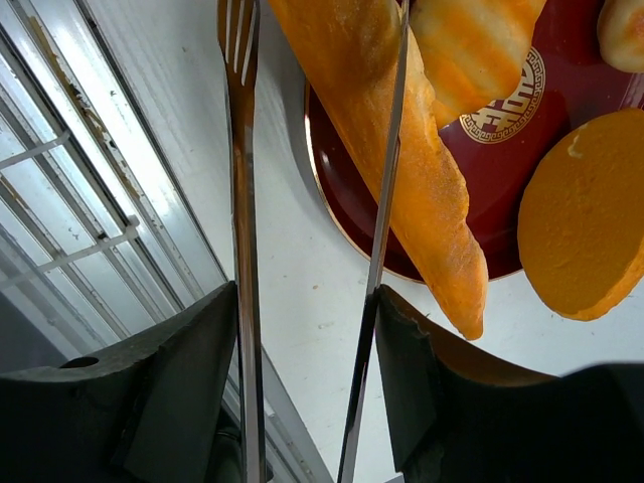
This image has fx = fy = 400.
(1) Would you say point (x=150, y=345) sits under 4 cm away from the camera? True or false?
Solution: false
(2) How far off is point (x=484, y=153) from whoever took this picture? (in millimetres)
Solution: around 303 mm
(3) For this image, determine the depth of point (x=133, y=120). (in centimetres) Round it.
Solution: around 23 cm
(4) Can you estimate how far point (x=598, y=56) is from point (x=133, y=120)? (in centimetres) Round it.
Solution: around 33 cm
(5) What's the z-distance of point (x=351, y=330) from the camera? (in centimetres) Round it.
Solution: around 37 cm
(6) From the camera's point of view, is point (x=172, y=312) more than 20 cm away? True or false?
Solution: true
